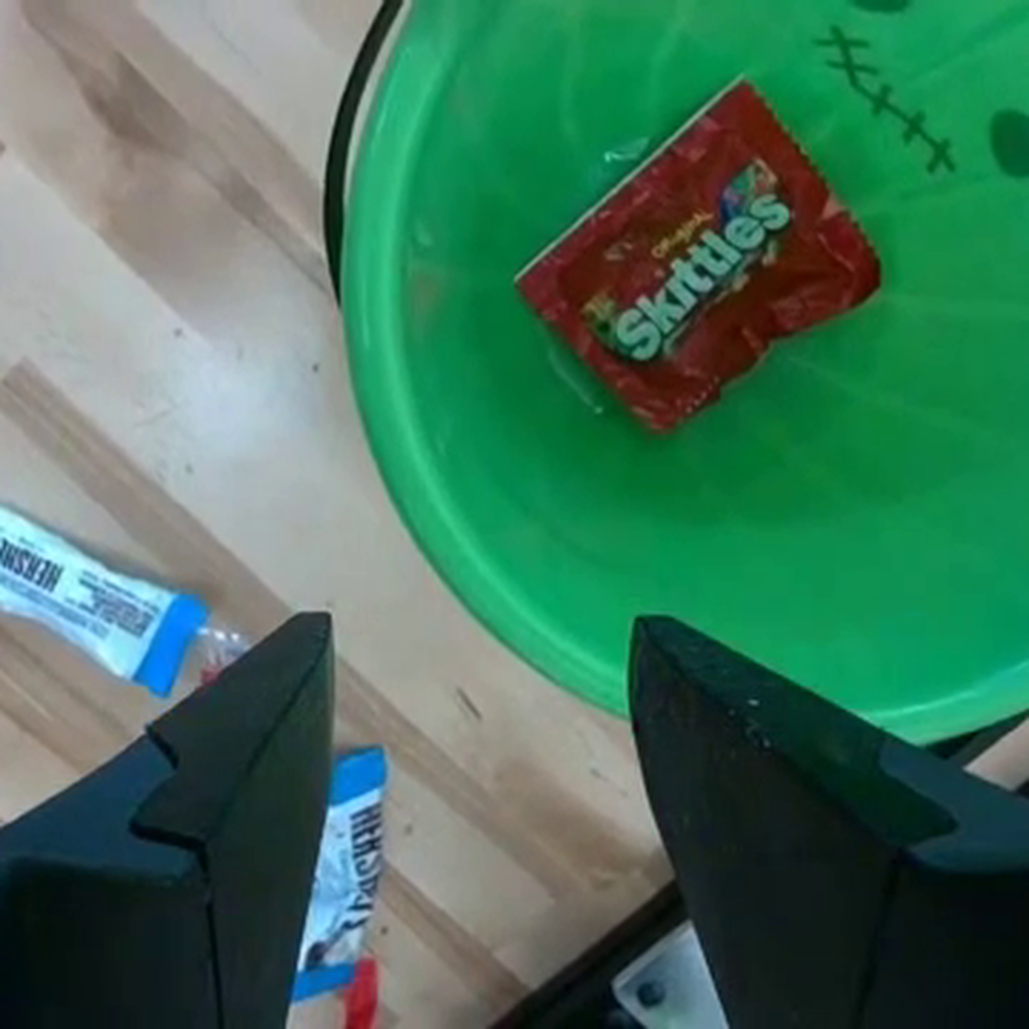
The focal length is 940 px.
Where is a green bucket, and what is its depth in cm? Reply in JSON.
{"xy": [953, 515], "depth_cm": 21.0}
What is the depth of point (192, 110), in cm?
27.4
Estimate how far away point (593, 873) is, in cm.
32.6
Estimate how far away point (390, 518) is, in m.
0.299
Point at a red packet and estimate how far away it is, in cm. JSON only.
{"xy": [718, 258], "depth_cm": 26.3}
